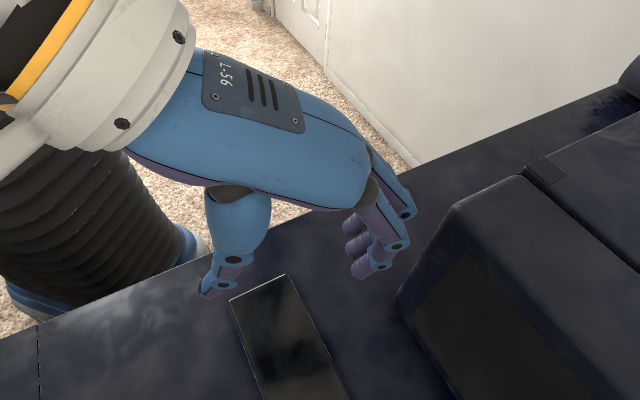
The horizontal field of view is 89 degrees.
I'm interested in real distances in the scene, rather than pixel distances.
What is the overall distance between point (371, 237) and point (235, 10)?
291.0 centimetres

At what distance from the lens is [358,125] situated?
72.44 inches

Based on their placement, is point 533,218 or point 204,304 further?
point 204,304

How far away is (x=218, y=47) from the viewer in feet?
7.409

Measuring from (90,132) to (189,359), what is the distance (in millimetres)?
290

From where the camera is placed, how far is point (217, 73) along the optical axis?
116 millimetres

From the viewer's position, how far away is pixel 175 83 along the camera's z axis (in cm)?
9.9

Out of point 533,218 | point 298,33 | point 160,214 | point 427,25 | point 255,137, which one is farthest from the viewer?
point 298,33

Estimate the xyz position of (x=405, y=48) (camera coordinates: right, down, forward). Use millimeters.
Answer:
(369, -654, 1408)

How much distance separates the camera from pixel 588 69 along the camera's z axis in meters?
0.852

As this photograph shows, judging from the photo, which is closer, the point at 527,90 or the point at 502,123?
the point at 527,90

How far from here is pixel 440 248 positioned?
23.6cm

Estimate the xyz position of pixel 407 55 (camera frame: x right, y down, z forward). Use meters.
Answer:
(0.379, -0.626, 1.413)

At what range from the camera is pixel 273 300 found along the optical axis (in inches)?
13.56

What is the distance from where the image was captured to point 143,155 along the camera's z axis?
0.353 ft

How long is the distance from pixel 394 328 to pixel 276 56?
222.1cm

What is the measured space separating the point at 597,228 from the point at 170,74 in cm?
24.8

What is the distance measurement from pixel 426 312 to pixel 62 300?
1056 mm

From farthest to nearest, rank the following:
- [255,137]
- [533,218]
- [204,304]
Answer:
[204,304], [533,218], [255,137]

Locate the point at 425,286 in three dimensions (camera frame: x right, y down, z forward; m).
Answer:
(0.089, 0.073, 0.274)

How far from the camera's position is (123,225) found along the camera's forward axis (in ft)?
2.689

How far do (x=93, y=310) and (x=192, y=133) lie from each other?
0.331m

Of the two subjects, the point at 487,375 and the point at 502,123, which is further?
the point at 502,123
